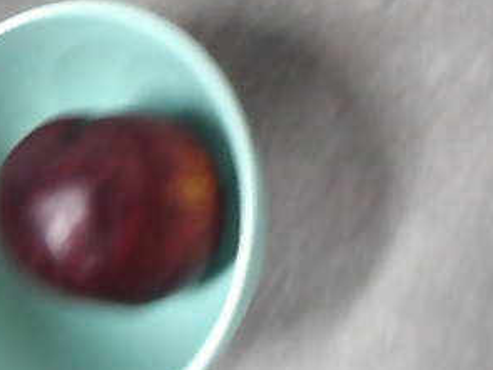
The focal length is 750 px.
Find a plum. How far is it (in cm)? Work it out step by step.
Pixel: (107, 203)
Opposite edges: (108, 116), (108, 300)
Apparent span = 300 - 116 = 184 px
Real span ≈ 5.1 cm
Depth = focal length * real span / apparent span = 750 * 5.1 / 184 = 20.8 cm
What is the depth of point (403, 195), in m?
0.219
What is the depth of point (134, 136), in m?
0.205
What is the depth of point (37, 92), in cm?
23.4
